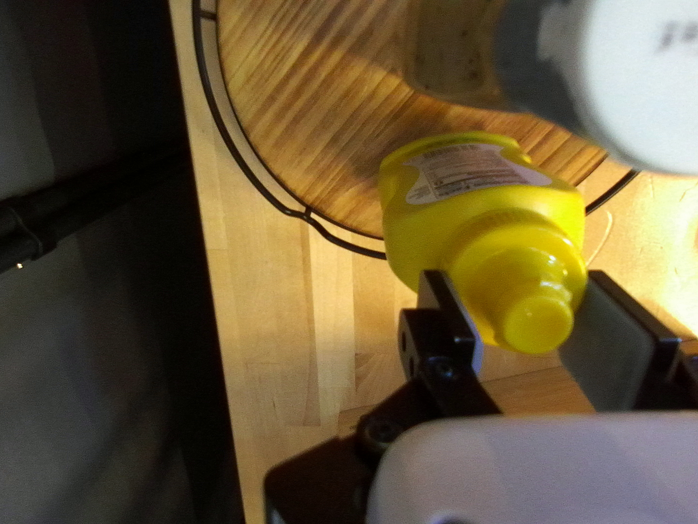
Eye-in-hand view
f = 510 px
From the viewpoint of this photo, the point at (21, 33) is 39 centimeters away.
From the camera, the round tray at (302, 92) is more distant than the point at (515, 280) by 14 centimeters.
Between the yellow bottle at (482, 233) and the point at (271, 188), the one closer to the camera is the yellow bottle at (482, 233).
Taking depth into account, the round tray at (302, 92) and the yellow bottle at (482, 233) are 17 centimeters apart.
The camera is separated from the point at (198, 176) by 33 centimeters.
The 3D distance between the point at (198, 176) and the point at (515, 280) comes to 24 centimeters.
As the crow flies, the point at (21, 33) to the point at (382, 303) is 35 centimeters.
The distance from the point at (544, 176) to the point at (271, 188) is 19 centimeters.
